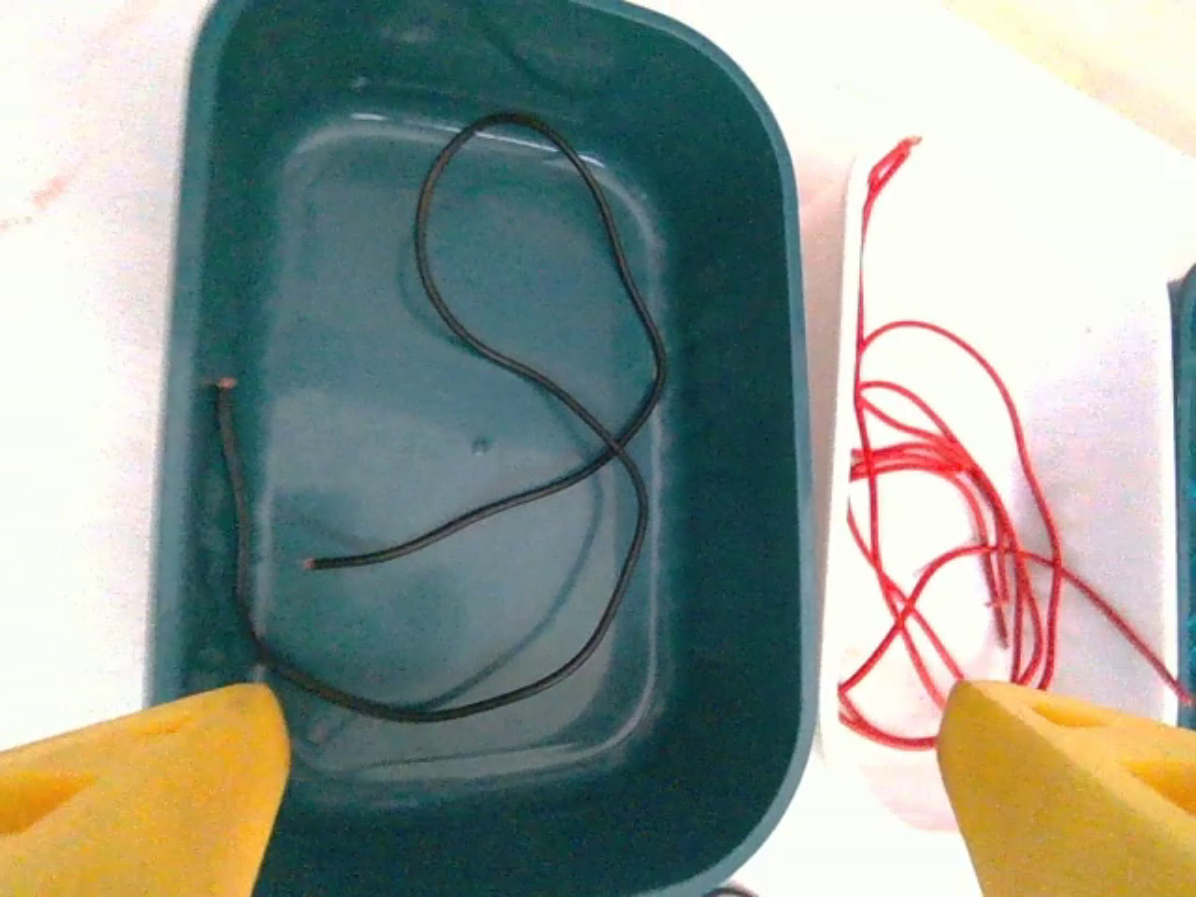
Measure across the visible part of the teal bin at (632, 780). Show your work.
Physical span: about 16.1 cm
Edge pixels: (165, 448), (806, 448)
Span in pixels = 806 - 165 = 641 px
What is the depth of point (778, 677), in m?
0.212
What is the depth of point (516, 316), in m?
0.249
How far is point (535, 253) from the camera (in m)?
0.253
